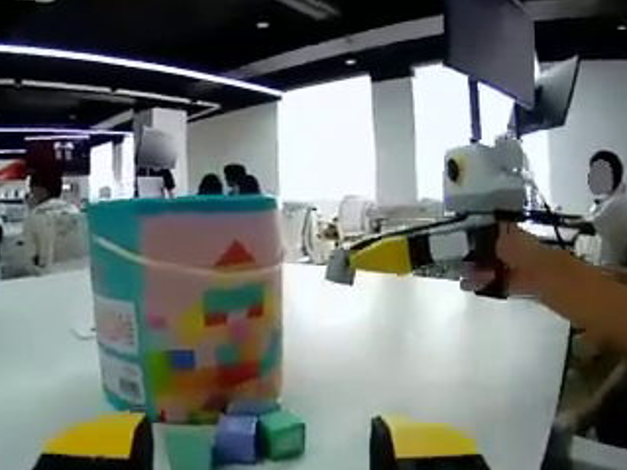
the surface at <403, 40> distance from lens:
14 ft
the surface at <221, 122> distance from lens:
21 ft
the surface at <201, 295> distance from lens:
1 ft
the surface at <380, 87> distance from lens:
17 ft
